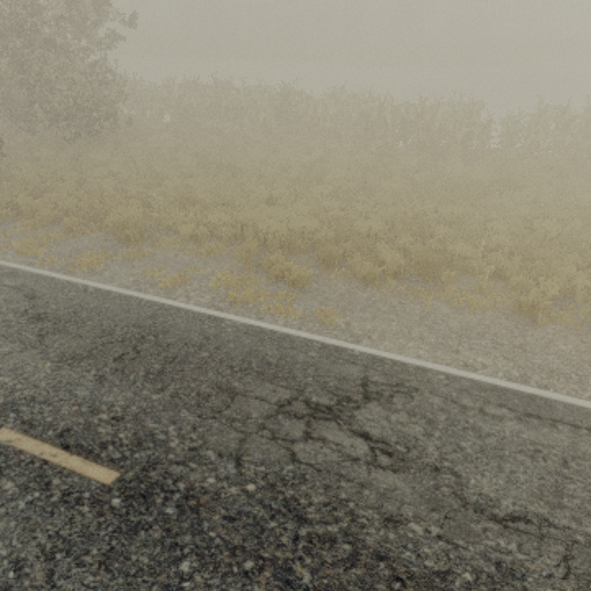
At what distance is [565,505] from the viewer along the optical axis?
4.84 metres

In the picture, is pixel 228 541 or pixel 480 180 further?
pixel 480 180

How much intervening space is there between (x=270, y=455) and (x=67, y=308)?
508 cm

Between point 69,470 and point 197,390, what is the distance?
180cm

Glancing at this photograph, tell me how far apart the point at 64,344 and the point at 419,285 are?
6.16m

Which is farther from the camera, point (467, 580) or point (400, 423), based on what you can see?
point (400, 423)

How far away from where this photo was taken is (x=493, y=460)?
17.9ft

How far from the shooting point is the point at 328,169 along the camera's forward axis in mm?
16109

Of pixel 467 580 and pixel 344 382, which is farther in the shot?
pixel 344 382

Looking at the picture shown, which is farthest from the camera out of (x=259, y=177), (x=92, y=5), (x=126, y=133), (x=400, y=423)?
(x=126, y=133)

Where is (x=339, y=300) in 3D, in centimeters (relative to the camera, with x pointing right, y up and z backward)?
(81, -14, -945)

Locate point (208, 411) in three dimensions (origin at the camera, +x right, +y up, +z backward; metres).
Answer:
(-1.05, -1.45, -6.36)

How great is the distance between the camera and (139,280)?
10.4 metres

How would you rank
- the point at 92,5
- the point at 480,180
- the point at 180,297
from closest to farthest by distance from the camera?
the point at 180,297
the point at 480,180
the point at 92,5

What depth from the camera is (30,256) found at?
11434 mm

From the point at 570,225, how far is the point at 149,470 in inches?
425

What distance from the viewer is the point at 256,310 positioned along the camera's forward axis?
9.18 metres

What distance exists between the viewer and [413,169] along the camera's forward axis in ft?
55.5

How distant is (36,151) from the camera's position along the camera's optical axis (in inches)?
730

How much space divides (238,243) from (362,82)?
31.3 metres
